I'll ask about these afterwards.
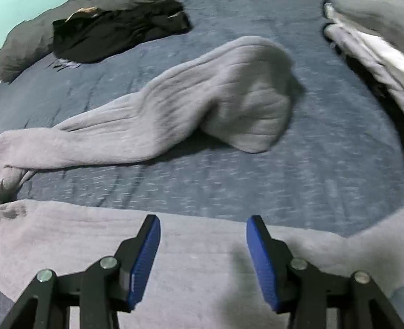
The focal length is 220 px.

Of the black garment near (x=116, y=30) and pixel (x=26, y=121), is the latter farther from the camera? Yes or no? no
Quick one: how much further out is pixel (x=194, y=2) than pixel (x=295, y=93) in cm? 33.6 cm
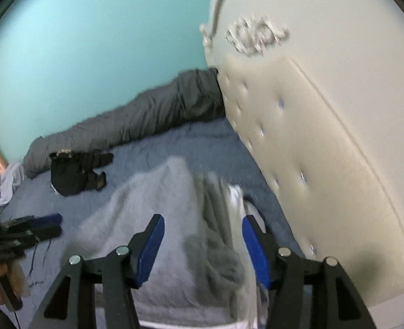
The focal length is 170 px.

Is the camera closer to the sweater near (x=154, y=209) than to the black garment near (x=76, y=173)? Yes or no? yes
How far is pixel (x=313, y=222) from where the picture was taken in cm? 23.4 cm
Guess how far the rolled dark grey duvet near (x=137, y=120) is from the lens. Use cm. 88.4 cm
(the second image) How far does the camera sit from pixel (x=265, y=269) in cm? 6.4 cm
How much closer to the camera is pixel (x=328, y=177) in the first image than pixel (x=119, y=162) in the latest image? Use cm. 59.3 cm
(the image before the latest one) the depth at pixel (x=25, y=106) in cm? 56.6 cm
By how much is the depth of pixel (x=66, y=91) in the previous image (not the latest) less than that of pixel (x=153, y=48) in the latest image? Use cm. 39.5 cm
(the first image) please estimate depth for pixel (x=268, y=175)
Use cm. 24.0 cm
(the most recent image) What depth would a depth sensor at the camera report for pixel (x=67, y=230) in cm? 48.6 cm
